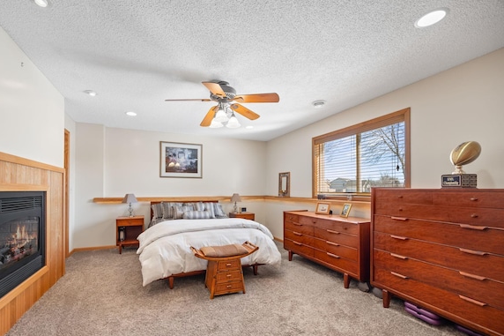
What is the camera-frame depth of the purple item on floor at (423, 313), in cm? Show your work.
Edges: (404, 304), (442, 323)
Real size parallel to the image plane ≈ 39.4 cm
Size in pixels = sqrt((442 - 404)^2 + (323 - 304)^2) = 42 px
Focal length ≈ 220 px
Depth = focal length * real size / size in pixels = 220 * 39.4 / 42 = 206.4 cm
